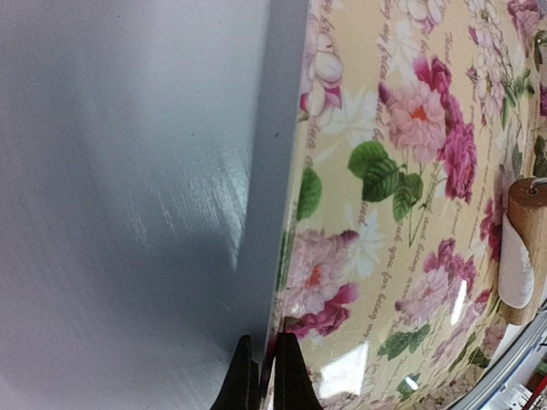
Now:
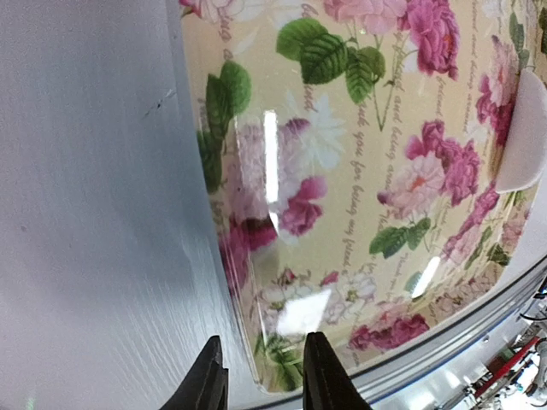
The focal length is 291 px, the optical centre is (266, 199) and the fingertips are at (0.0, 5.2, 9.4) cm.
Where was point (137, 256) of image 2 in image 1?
out of view
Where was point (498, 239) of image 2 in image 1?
[480, 344]
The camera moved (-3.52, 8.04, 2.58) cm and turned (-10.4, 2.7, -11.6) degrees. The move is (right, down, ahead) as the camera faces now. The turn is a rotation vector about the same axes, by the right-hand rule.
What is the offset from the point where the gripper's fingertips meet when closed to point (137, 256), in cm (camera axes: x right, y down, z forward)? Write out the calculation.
Match in image 1: out of view, so can't triangulate
Depth by eye ≈ 9.4 cm
Right of the camera ≈ -4.5 cm
Down from the camera ≈ 2.0 cm
Offset = (right, down, depth) - fingertips = (-4.5, 2.0, 9.4) - (0.0, 5.2, 9.4) = (-4.5, -3.2, 0.0) cm
Between the fingers? no
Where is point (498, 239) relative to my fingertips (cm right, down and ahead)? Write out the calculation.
Match in image 1: (480, 344)
Lens distortion: too large to triangulate
Depth by eye ≈ 17.5 cm
Right of the camera ≈ 18.1 cm
Down from the camera ≈ 3.1 cm
Offset = (right, down, depth) - fingertips = (18.1, 3.1, 17.5) - (0.0, 5.2, 9.4) = (18.1, -2.1, 8.1) cm
Between the fingers? no
